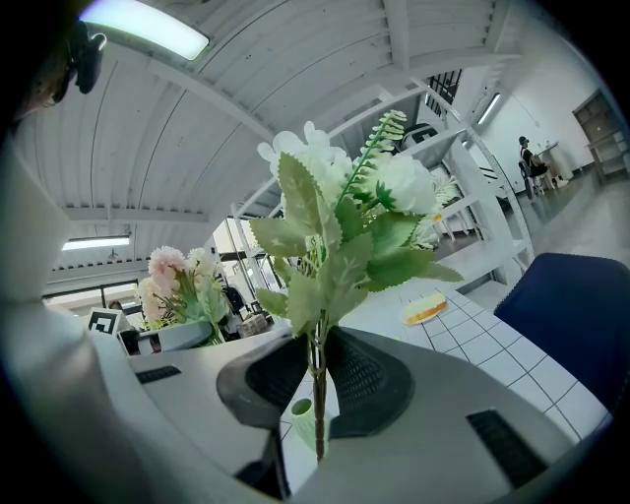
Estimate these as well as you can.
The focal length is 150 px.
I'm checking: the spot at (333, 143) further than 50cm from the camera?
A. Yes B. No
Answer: A.
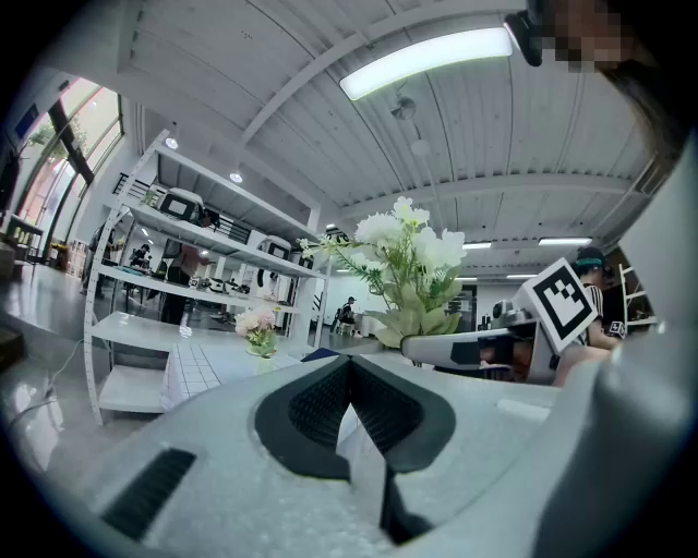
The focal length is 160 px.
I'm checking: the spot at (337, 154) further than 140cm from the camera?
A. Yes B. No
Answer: A.
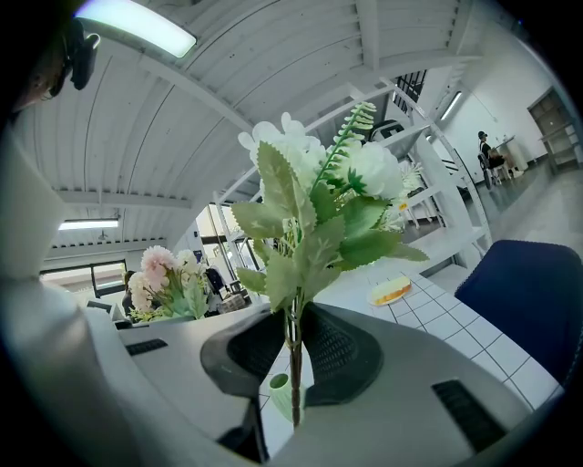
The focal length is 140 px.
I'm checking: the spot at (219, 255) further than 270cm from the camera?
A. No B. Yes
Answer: B.
